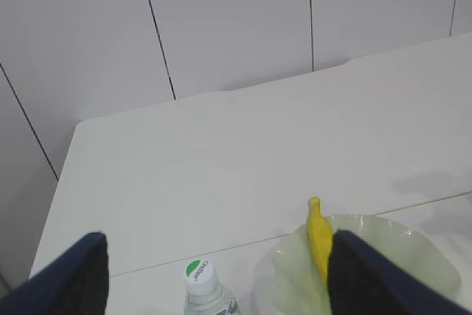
the bottle cap breadth: 31 millimetres
depth reading for the bottle cap: 379 millimetres
